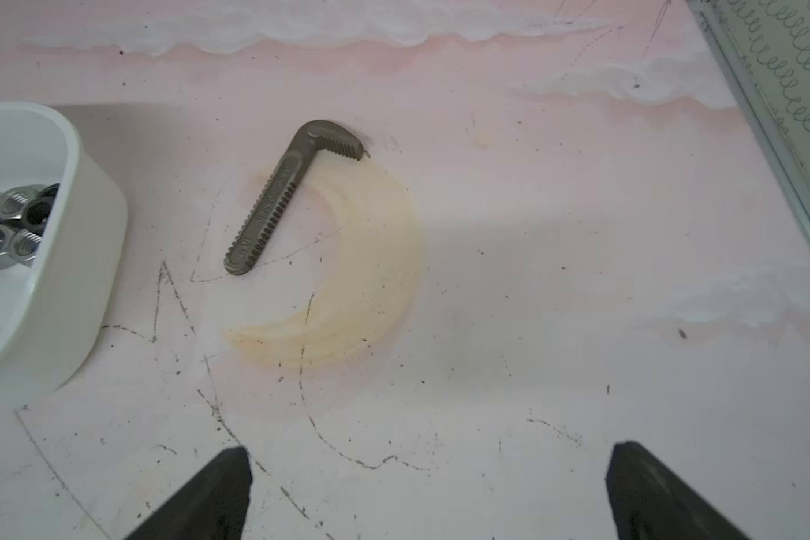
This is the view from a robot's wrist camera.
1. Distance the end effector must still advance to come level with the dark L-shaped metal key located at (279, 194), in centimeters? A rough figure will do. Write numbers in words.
nineteen centimetres
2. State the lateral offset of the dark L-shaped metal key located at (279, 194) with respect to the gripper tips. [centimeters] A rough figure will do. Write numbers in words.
left by ten centimetres
